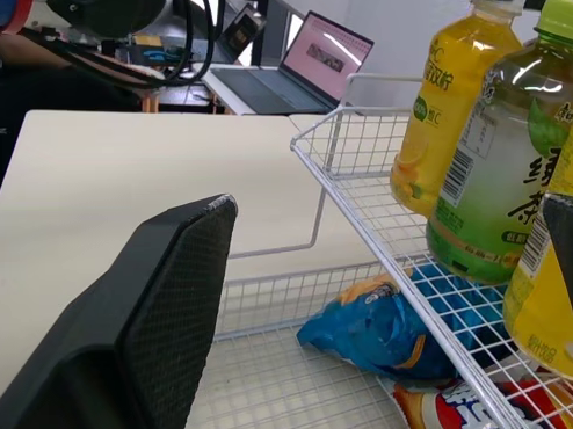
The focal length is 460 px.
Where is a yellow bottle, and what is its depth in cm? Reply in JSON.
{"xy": [464, 49], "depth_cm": 26.5}
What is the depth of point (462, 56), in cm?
26.6
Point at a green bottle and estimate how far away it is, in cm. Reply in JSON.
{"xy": [515, 130], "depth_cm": 21.8}
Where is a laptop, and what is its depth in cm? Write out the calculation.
Pixel: (325, 53)
Opposite edges: (246, 103), (362, 37)
Size in pixels = √((362 − 246)² + (103 − 37)²) = 133 px
Real size ≈ 35.5 cm
Distance = focal length × real size ÷ size in pixels = 460 × 35.5 ÷ 133 = 122.8 cm
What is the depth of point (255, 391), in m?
0.363
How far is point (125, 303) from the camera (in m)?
0.060
